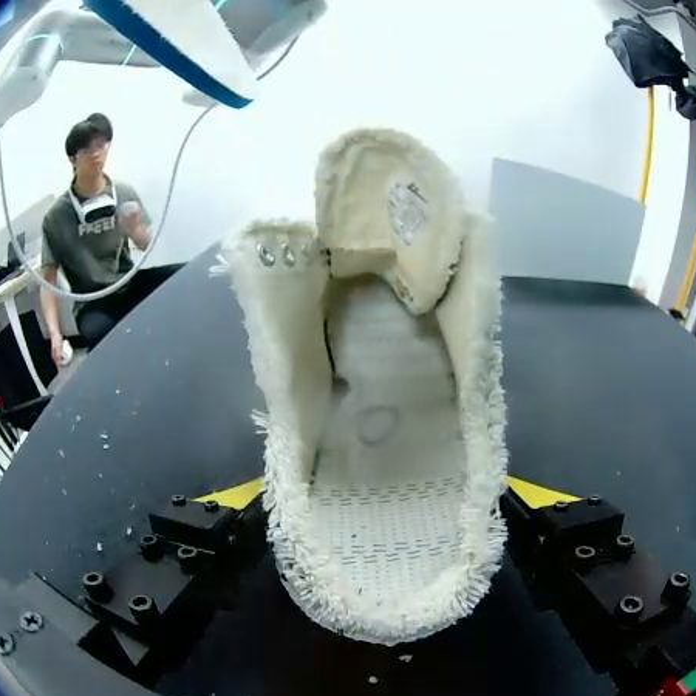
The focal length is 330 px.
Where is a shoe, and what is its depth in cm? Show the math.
Location: (385, 512)
Edges: (266, 404), (501, 368)
Size in the image = √((501 − 266)² + (404 − 368)²) = 238 px
Real size ≈ 7.8 cm
Distance from the camera = focal length × real size ÷ size in the image = 330 × 7.8 ÷ 238 = 10.8 cm
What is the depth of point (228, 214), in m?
1.314
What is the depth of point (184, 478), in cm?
12.4
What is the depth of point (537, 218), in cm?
33.3
